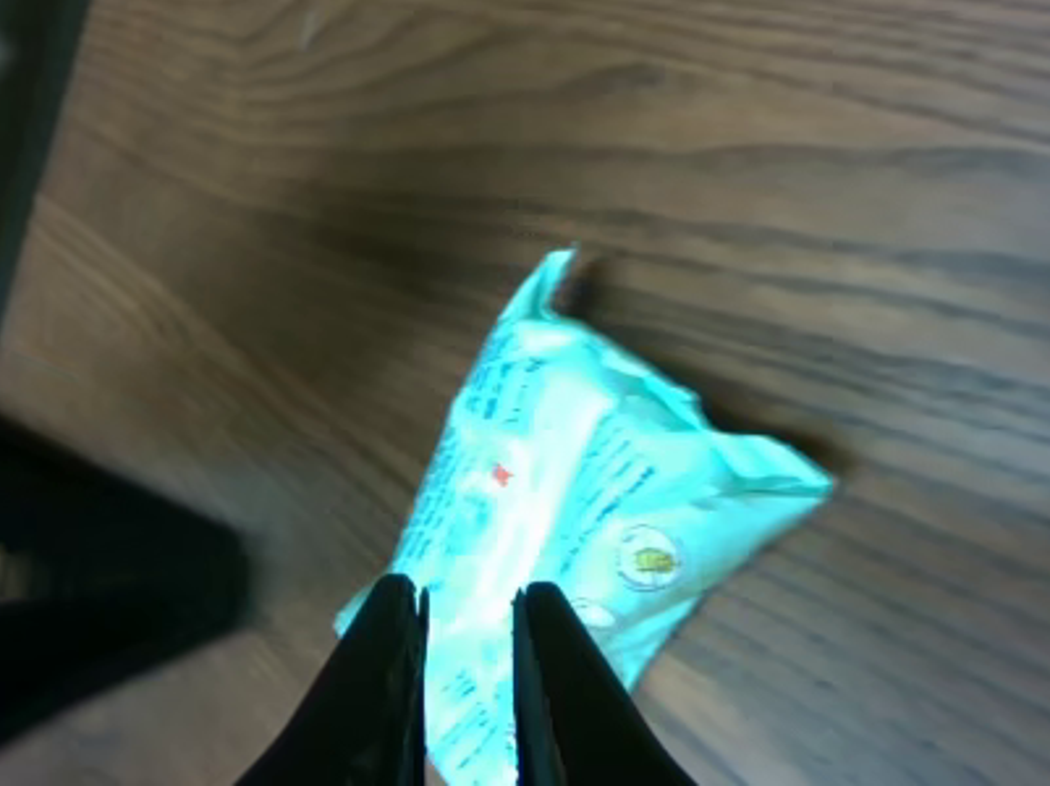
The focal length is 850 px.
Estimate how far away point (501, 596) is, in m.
0.180
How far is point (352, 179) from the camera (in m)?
0.265
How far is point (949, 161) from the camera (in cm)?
15.8
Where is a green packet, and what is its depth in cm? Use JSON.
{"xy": [593, 493], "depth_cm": 15.9}
